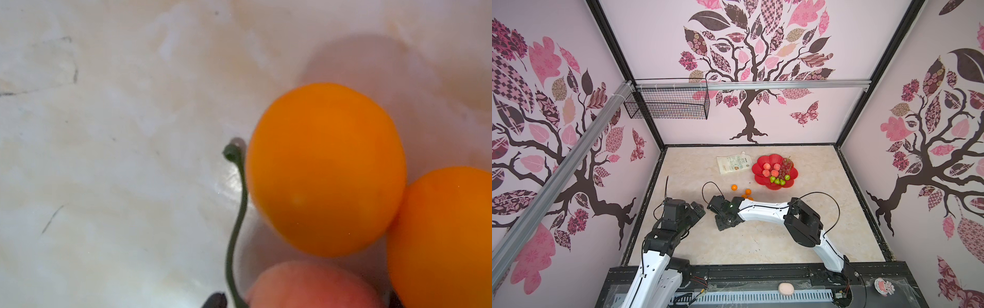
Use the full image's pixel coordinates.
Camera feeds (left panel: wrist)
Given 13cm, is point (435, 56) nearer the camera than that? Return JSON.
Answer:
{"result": true}
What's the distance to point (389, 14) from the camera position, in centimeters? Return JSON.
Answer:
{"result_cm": 7.5}
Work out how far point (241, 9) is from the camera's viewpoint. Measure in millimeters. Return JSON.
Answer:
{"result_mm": 87}
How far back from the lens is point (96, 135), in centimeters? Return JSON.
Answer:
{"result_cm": 11.2}
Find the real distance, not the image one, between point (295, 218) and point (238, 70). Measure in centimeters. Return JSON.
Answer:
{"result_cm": 4.2}
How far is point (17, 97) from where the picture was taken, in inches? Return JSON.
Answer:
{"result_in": 4.6}
